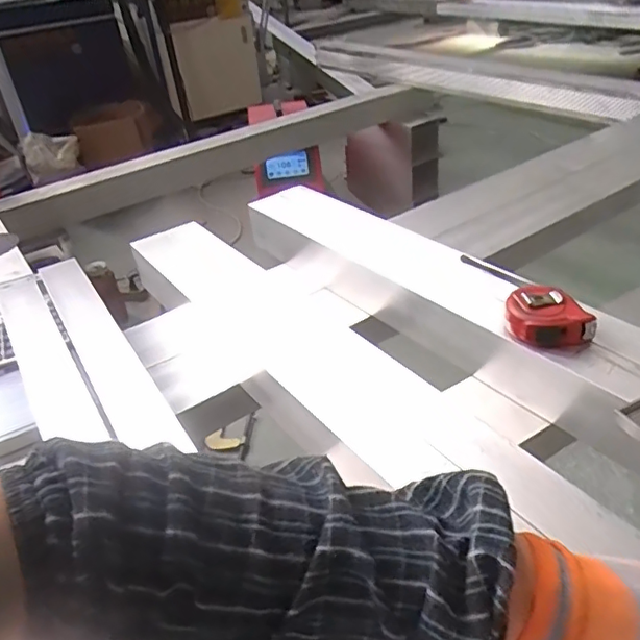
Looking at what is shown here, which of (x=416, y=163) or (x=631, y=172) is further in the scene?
(x=416, y=163)

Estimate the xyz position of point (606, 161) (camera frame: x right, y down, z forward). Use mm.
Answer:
(519, -288, 1088)

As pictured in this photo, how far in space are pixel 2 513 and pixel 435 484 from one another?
0.221 meters

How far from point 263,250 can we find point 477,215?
34.1 centimetres

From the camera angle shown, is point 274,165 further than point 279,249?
Yes

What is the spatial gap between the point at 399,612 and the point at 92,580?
5.46 inches

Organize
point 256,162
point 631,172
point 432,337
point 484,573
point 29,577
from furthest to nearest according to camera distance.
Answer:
point 256,162 → point 631,172 → point 432,337 → point 484,573 → point 29,577

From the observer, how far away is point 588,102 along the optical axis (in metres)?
1.856

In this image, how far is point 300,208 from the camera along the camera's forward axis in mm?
860

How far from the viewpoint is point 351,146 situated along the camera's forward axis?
243.8 centimetres

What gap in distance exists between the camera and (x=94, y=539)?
10.08 inches

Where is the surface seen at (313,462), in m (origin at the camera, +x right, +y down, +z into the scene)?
(-0.004, 0.079, 0.331)

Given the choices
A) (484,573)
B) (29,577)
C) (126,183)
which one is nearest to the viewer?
(29,577)

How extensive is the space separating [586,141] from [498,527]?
3.569 feet

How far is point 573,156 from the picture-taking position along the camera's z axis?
111.5cm

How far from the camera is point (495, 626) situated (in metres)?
0.270

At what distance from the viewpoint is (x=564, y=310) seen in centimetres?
55.4

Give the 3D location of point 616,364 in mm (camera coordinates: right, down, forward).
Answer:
(261, 39, 528)

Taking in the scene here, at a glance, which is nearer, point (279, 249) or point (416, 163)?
point (279, 249)

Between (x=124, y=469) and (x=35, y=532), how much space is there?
0.044 meters

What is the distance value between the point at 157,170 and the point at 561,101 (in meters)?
1.287

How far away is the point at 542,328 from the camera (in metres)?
0.551

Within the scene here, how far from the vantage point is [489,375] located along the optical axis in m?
0.643
